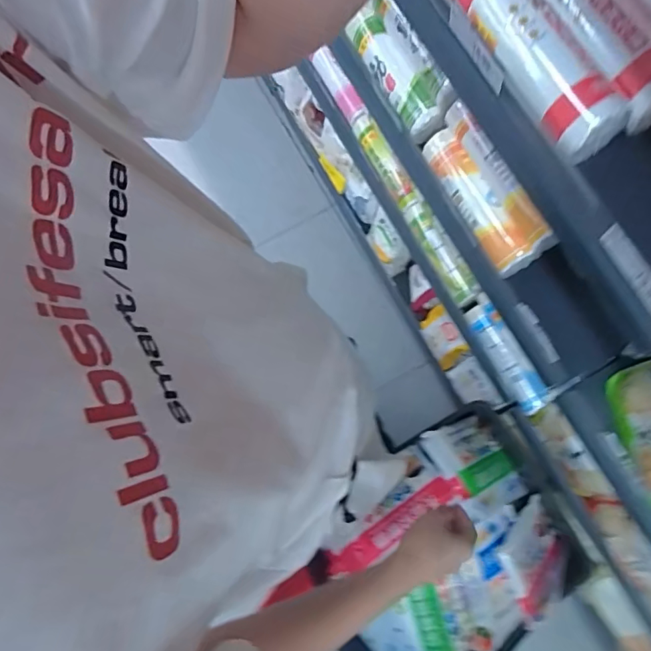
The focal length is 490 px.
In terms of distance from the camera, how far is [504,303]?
738 mm

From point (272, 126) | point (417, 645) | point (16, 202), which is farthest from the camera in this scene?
point (272, 126)

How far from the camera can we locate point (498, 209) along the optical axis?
2.328ft

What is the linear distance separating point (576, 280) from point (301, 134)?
115.7cm

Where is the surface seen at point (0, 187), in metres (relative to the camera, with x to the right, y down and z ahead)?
(-0.135, -0.057, 0.222)

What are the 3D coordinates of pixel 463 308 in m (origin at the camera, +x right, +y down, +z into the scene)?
(0.298, -0.033, 1.009)

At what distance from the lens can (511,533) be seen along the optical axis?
0.861 metres

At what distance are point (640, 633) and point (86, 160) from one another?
1.252 m

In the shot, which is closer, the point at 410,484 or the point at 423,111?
the point at 423,111

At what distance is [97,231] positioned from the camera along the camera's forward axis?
26.1 centimetres

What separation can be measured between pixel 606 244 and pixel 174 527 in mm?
431

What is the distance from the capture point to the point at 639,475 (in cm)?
62.2

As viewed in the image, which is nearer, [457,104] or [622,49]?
[622,49]

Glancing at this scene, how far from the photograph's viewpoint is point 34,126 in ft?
0.772

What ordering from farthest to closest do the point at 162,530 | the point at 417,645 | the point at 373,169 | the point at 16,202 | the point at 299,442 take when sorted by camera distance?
the point at 373,169 → the point at 417,645 → the point at 299,442 → the point at 16,202 → the point at 162,530

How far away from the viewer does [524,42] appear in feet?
1.468

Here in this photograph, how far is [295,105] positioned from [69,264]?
143.3cm

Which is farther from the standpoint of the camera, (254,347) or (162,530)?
(254,347)

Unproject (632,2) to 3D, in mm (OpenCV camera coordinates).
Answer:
(280, -292, 430)

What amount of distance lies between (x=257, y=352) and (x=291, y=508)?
0.112m

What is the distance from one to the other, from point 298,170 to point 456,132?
999 mm

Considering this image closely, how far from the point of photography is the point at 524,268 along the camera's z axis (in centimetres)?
73.5

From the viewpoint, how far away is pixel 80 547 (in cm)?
17.3
